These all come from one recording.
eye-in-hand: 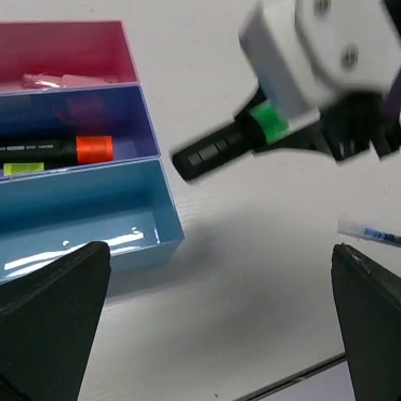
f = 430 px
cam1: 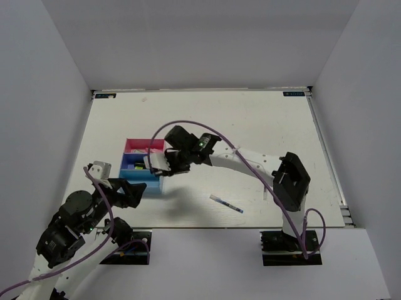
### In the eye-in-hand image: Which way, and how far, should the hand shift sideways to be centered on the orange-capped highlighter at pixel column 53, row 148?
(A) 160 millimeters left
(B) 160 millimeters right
(A)

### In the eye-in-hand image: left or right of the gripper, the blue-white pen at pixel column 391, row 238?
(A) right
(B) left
(A)

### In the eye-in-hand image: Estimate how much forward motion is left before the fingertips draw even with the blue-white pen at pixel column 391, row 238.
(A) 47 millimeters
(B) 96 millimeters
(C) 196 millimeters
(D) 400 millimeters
(C)

